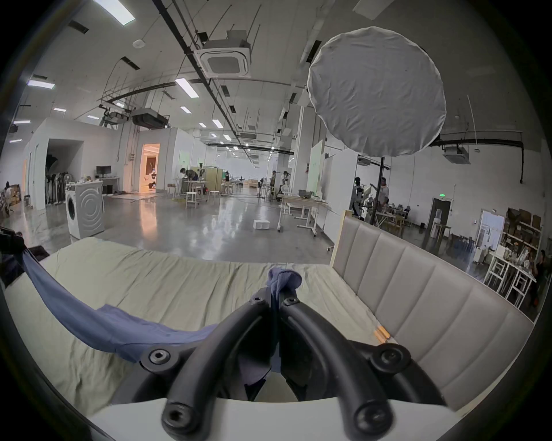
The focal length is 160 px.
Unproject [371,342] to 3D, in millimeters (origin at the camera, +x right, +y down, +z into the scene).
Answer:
(352, 451, 422)

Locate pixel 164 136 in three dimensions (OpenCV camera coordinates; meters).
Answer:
(-4.710, -3.554, 5.258)

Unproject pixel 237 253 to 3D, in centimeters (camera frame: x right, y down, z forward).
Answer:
(-51.2, 44.0, 209.6)

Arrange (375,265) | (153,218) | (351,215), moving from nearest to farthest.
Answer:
(375,265) → (351,215) → (153,218)

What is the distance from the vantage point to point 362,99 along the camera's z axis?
0.664m

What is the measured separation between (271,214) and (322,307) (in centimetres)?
423.8

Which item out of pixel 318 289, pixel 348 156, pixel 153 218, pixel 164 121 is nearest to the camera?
pixel 318 289

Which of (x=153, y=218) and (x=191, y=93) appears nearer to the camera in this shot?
(x=153, y=218)

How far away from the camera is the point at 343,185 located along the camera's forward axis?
2.666 metres

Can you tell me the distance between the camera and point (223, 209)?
15.041 ft

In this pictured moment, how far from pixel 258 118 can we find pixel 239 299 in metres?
8.171

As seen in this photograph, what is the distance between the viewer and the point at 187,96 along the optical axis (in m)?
4.710

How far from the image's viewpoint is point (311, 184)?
4.066m

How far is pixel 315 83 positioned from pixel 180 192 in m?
6.305

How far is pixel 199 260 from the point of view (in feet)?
2.886

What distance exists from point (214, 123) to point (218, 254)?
6.971 metres

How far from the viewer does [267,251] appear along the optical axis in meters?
2.311

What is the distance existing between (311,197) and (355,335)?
3.246 meters

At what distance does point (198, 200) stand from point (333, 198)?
4.447 metres

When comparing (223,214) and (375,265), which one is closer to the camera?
(375,265)

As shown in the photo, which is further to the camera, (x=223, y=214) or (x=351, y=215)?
(x=223, y=214)

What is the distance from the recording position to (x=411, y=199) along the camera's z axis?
580.6cm

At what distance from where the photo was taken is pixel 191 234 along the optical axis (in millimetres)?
2497
